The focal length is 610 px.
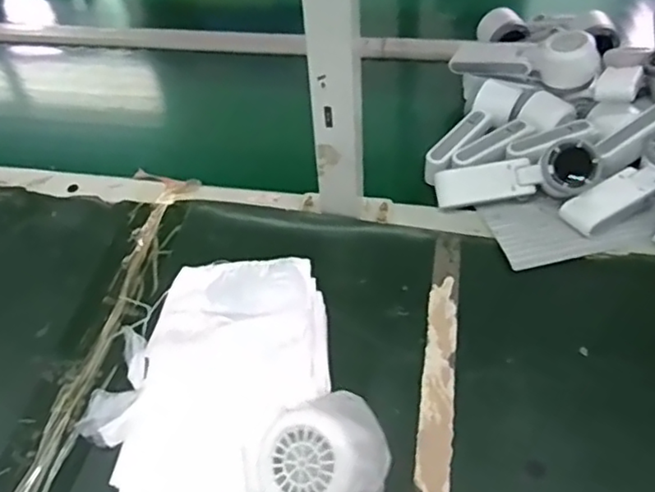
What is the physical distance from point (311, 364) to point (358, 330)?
86mm

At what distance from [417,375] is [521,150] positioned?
0.952 feet

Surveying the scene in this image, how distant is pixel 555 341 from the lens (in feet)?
1.83

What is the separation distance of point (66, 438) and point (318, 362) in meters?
0.22

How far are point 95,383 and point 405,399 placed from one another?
0.901 ft

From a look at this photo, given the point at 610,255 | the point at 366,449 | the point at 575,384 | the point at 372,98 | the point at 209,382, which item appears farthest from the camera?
the point at 372,98

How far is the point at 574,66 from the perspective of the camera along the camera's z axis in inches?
27.21

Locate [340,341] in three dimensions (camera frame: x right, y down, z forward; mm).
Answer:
(12, 88, 567)

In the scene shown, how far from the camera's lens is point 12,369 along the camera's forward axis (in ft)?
1.86

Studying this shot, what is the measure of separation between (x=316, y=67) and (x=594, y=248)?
328 mm

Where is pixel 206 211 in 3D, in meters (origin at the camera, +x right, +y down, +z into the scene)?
(-0.132, -0.038, 0.660)

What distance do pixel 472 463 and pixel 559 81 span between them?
44.5cm

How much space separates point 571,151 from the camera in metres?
0.63

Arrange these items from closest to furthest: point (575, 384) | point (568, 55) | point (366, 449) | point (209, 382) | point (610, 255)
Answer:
1. point (366, 449)
2. point (209, 382)
3. point (575, 384)
4. point (610, 255)
5. point (568, 55)

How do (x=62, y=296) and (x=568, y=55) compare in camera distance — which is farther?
(x=568, y=55)

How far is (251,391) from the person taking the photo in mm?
477

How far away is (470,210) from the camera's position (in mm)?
657

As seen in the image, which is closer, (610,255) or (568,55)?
(610,255)

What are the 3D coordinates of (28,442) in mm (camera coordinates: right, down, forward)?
(-255, 167, 518)

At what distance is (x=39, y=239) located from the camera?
66.3 centimetres

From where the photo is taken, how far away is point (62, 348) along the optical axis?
0.58m

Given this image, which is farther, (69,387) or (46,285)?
(46,285)

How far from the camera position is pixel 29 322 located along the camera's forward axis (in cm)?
60.2
